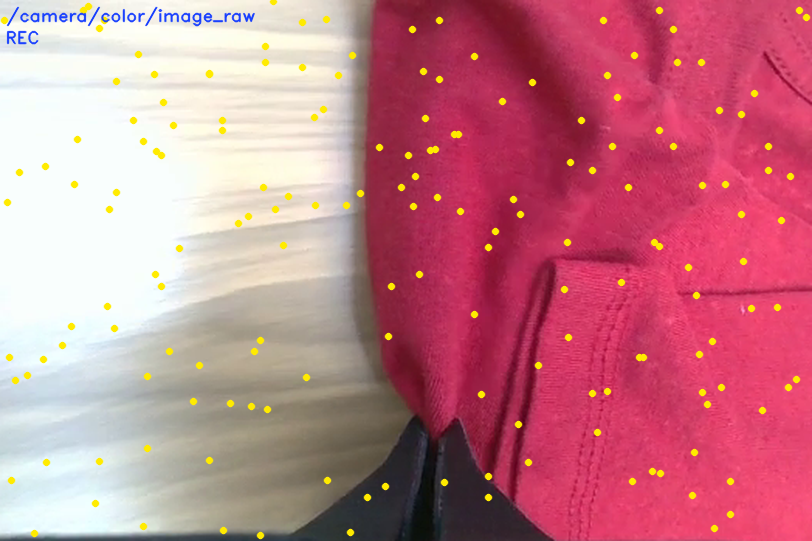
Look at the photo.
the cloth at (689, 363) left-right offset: right: 7 centimeters
